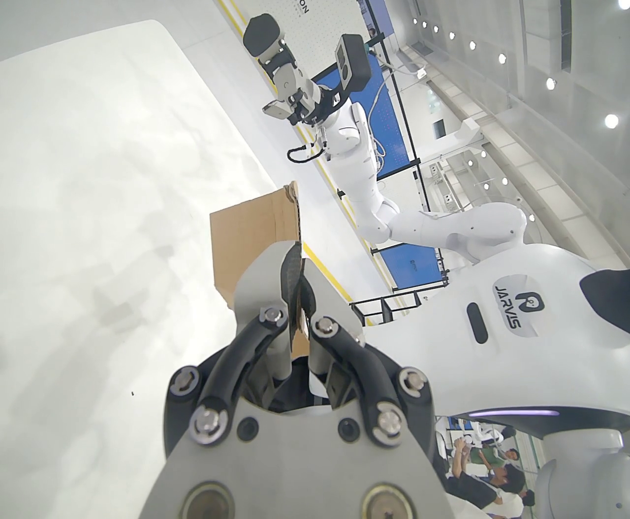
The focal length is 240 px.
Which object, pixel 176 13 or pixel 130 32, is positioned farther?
pixel 176 13

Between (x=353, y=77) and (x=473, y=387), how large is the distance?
492 millimetres

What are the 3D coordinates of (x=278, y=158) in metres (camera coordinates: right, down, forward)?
(-0.221, -1.000, 2.239)

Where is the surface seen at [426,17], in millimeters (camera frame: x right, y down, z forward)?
(2811, -5537, 4809)

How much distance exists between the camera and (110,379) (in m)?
0.26

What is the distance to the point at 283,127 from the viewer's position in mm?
2560

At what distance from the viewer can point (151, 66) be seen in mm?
419

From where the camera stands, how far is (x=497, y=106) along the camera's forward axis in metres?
4.25

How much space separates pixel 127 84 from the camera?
0.37 m

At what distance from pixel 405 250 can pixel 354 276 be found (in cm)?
144.4

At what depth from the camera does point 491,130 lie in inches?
172.67

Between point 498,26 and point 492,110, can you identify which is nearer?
point 498,26

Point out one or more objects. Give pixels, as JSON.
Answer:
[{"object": "panel", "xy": [250, 241]}]

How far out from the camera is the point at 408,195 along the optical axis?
3.47 metres

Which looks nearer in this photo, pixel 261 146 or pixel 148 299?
pixel 148 299

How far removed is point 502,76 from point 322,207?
4473 mm

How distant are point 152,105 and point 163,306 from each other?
35.9cm

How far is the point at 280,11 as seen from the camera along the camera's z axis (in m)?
2.08
